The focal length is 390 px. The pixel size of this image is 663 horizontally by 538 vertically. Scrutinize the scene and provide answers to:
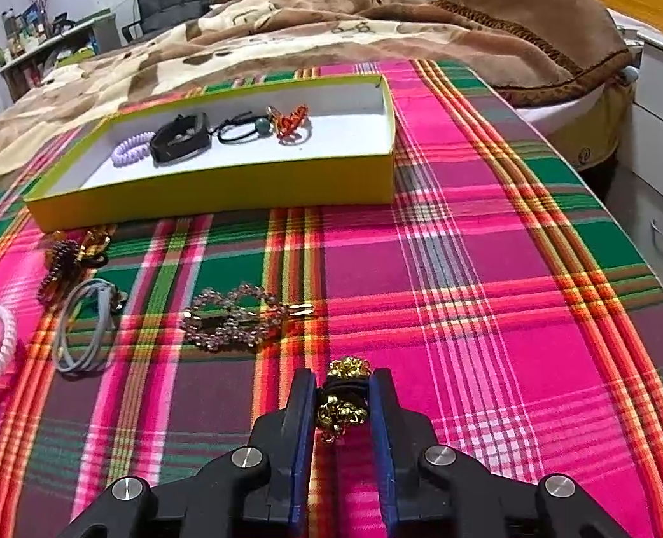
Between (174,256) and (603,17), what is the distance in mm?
885

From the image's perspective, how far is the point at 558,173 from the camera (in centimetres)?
23.3

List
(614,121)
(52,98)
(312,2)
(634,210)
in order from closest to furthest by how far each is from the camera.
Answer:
(614,121)
(634,210)
(52,98)
(312,2)

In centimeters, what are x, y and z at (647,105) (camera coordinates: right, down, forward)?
(62.6, -33.5, 54.0)

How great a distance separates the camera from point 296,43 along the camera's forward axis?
0.751 meters

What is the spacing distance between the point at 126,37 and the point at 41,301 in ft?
8.148

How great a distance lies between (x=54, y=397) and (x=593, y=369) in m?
0.247

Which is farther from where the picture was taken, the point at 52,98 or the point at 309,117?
the point at 52,98

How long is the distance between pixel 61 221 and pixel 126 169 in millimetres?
82

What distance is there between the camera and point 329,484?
0.117 m

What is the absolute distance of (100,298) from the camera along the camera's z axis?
17.5cm

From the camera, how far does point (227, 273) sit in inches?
7.77

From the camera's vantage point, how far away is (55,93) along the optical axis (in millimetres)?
848

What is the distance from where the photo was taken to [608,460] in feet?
0.344

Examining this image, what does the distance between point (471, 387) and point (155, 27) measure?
2703 millimetres

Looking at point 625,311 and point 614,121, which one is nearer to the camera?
point 625,311

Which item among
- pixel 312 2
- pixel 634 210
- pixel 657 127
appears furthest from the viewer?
pixel 312 2

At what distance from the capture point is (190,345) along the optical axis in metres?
0.167

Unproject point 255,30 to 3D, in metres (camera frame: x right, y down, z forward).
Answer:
(-0.224, -0.701, 0.980)

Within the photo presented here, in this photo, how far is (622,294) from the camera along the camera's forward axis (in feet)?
0.514

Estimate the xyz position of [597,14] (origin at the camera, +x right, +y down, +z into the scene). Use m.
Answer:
(0.538, -0.531, 0.534)

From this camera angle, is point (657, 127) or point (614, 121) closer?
point (657, 127)

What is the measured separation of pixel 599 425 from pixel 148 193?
0.875 feet
